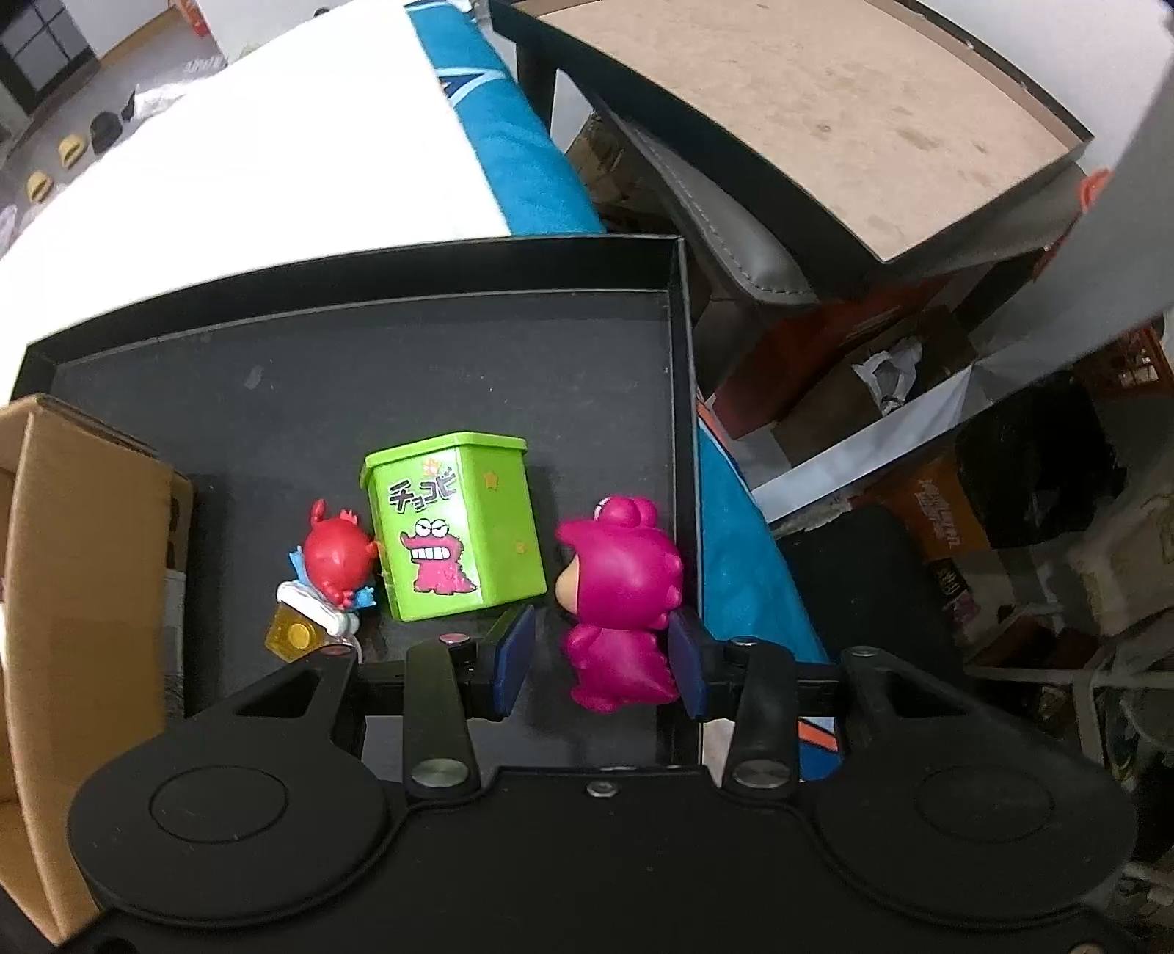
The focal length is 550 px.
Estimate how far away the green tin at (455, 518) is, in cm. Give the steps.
Real size ≈ 5.2 cm
Edges: (437, 436), (476, 611)
Apparent size = √((476 − 437)² + (611 − 436)²) = 179 px
Distance from the camera = focal length × real size / apparent size = 550 × 5.2 / 179 = 16.0 cm
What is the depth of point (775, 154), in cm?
26.6
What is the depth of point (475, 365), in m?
0.215
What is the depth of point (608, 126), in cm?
30.4
